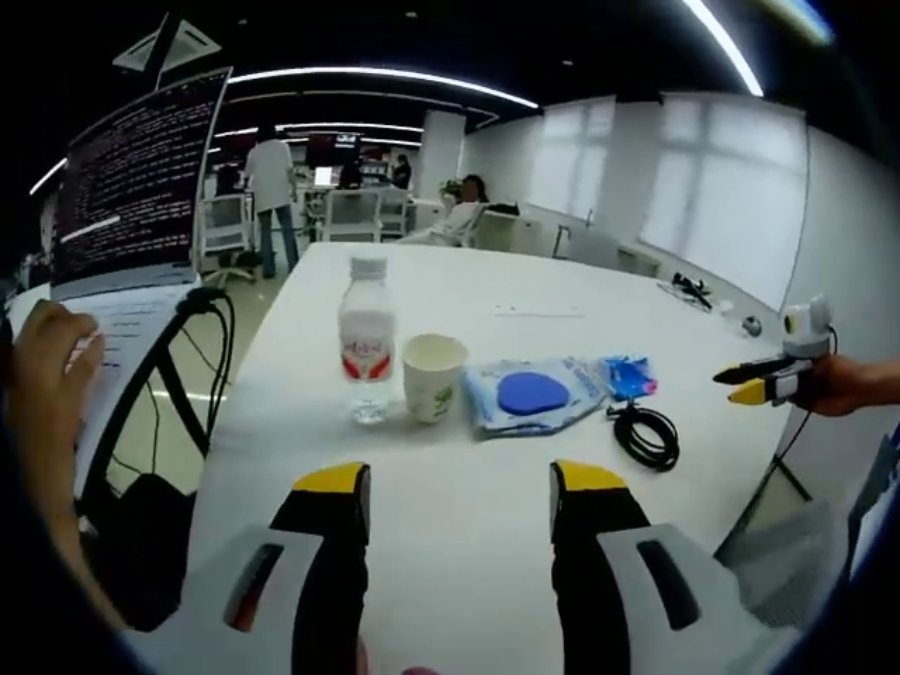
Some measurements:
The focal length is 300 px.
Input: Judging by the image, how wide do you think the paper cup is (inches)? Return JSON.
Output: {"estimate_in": 2.3}
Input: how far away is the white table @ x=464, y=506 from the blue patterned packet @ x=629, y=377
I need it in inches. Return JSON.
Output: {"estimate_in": 15.1}
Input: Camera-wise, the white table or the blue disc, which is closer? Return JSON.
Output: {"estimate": "white table"}
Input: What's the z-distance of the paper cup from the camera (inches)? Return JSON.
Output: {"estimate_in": 11.1}
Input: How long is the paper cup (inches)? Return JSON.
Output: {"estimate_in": 3.9}
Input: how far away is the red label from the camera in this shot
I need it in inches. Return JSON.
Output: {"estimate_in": 10.0}
